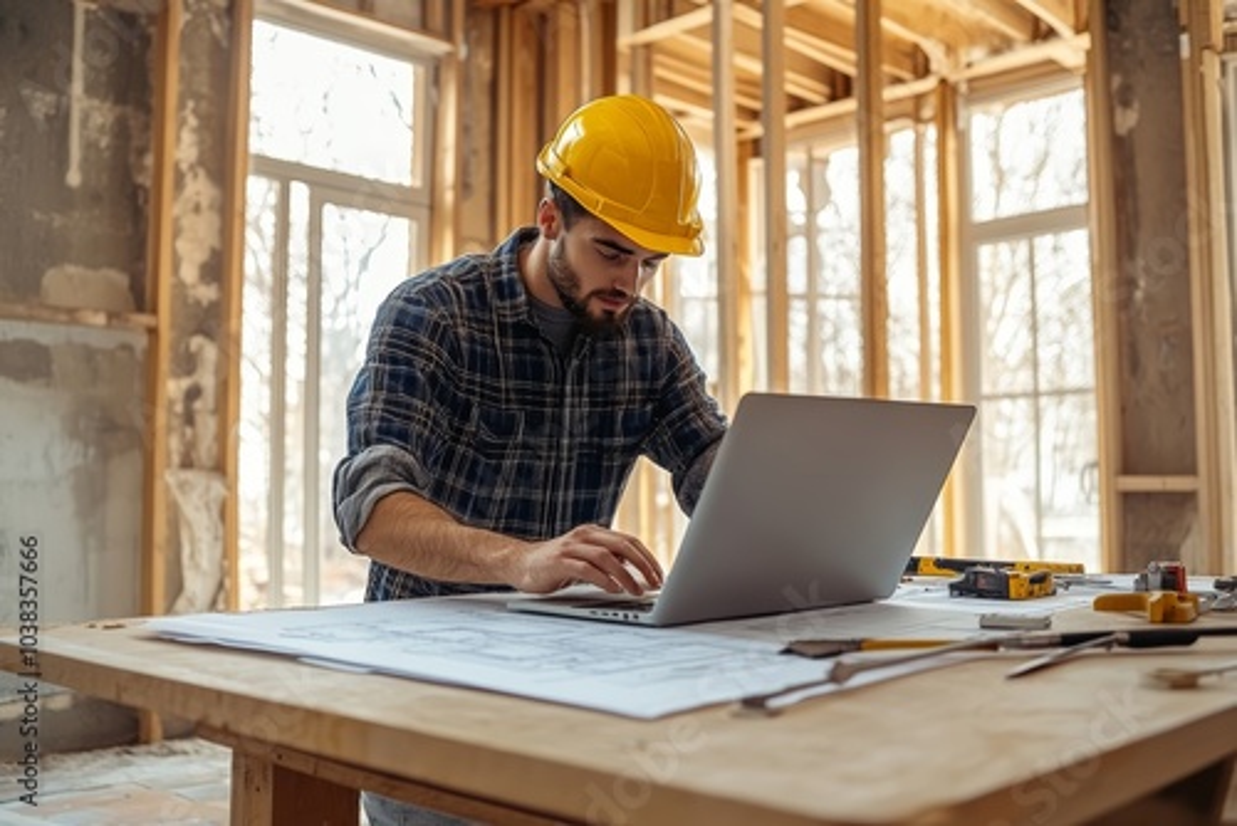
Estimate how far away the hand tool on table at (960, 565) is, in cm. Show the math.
Edges: (906, 565), (1084, 565)
Actual span ≈ 28.2 cm
Span in the image = 1084 - 906 = 178 px
Focal length ≈ 1170 px
Depth = focal length · actual span / span in the image = 1170 · 28.2 / 178 = 185.4 cm
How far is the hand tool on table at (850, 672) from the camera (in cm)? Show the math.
Edges: (742, 709), (998, 636)
Actual span ≈ 18.5 cm
Span in the image = √((998 - 742)² + (709 - 636)²) = 266 px
Depth = focal length · actual span / span in the image = 1170 · 18.5 / 266 = 81.4 cm
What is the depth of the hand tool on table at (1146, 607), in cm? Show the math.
Edges: (1093, 606), (1200, 606)
Actual span ≈ 10.9 cm
Span in the image = 1200 - 1093 = 107 px
Depth = focal length · actual span / span in the image = 1170 · 10.9 / 107 = 119.2 cm
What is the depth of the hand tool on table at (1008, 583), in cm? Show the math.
Edges: (949, 583), (1056, 589)
Actual span ≈ 13.6 cm
Span in the image = √((1056 - 949)² + (589 - 583)²) = 107 px
Depth = focal length · actual span / span in the image = 1170 · 13.6 / 107 = 148.7 cm
